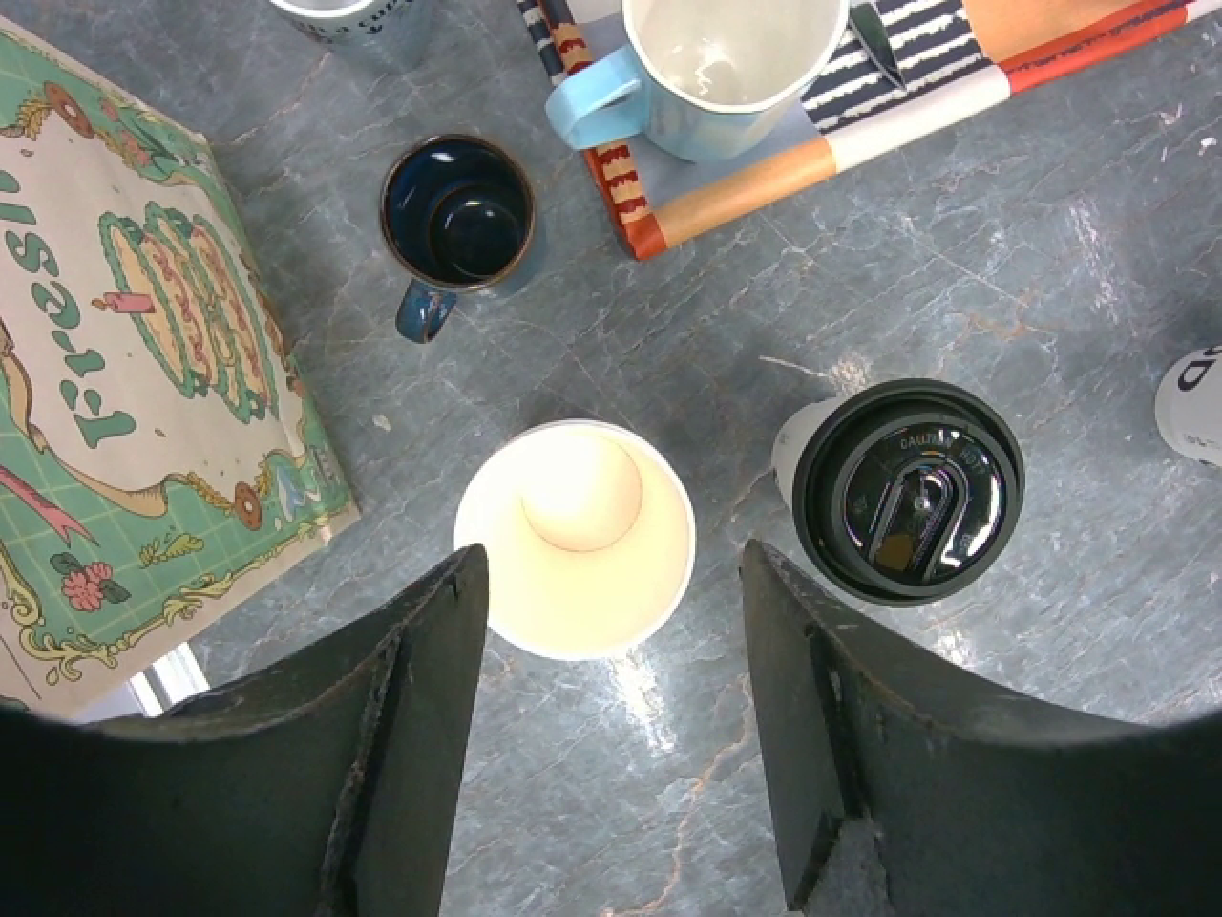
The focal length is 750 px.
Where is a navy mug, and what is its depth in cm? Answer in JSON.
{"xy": [455, 195], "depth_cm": 35.7}
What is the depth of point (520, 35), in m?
0.37
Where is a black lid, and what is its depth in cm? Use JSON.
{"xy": [909, 476], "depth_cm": 27.9}
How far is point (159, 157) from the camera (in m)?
0.31
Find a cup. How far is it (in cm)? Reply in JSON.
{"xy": [707, 75], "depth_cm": 36.5}
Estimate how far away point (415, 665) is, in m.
0.10
